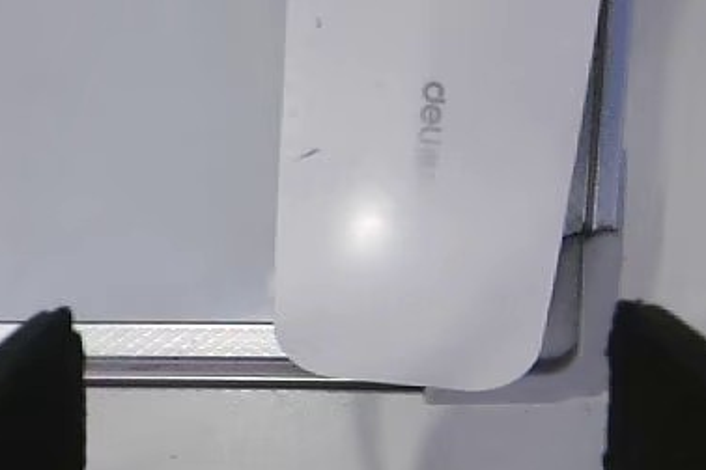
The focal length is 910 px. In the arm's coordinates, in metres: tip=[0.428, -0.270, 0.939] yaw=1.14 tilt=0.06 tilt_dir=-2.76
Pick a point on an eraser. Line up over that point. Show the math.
Eraser: pixel (437, 86)
Spot straight below the gripper: (351, 147)
Error right in the picture ~ 0.018 m
Error up in the picture ~ 0.014 m
Picture right, in the arm's axes = (cos(yaw), sin(yaw)) = (cos(1.14), sin(1.14)) = (0.418, 0.909)
Picture up, in the arm's axes = (-sin(yaw), cos(yaw)) = (-0.909, 0.418)
Move = error right * picture right + error up * picture up = 0.018 * (0.418, 0.909) + 0.014 * (-0.909, 0.418) = (-0.005, 0.022) m
Target = tip + move = (0.428, -0.270) + (-0.005, 0.022) = (0.423, -0.248) m
Length of the move = sqrt((-0.005)**2 + 0.022**2) = 0.023 m
Lined up to begin with (within 0.02 m)? 0.023 >= 0.02, so no
